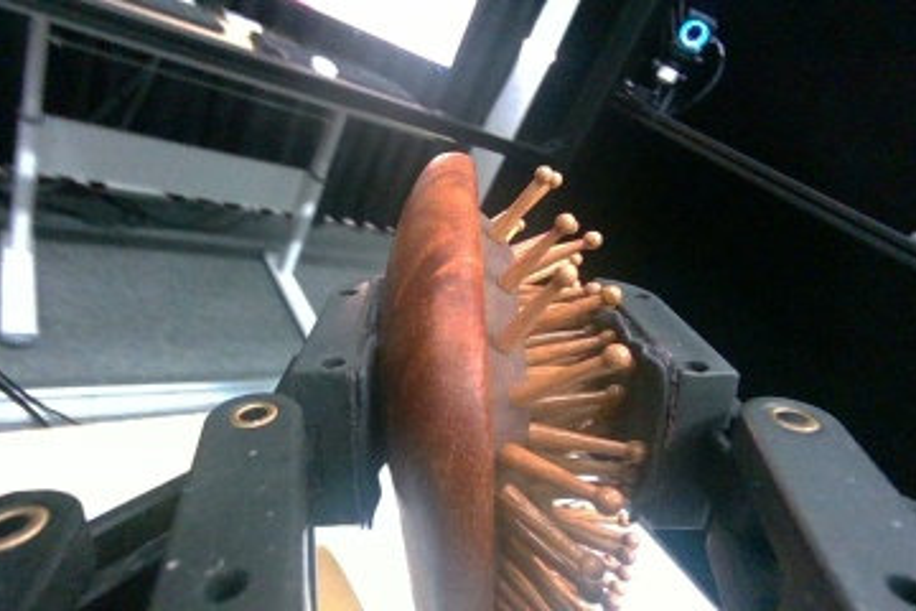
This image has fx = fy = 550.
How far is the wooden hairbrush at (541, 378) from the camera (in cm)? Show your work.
Actual span ~ 3.9 cm
Endpoints: (384, 398), (632, 368)
Span in pixels = sqrt((632 - 384)**2 + (398 - 368)**2) = 250 px
Distance from the camera = focal length * actual span / span in pixels = 550 * 3.9 / 250 = 8.6 cm
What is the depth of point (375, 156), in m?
2.270
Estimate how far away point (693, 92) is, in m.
1.301
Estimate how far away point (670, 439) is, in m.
0.079
